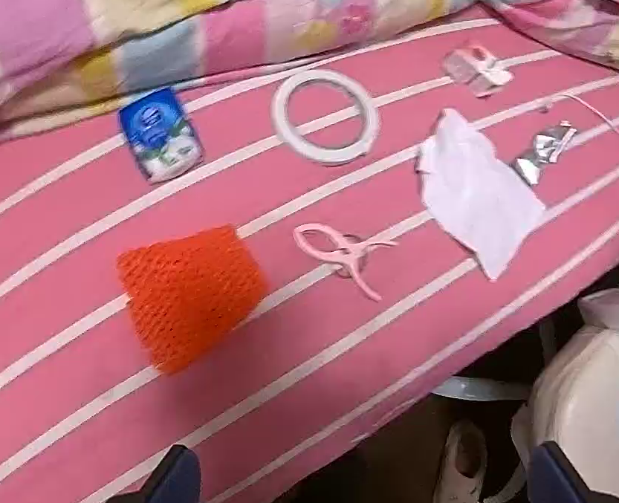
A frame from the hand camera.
Looking at this photo, what's the depth of the white tissue? Roughly is fine.
46 cm

Is there a blue packet in this image?
Yep

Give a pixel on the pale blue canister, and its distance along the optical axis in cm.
Pale blue canister not found

depth of the spot at pixel (399, 159)
Roughly is fine.
44 cm

How far away does the pink clip sit from the point where this was shot? Roughly is fine.
40 cm

The crumpled silver wrapper — depth? Roughly is fine.
49 cm

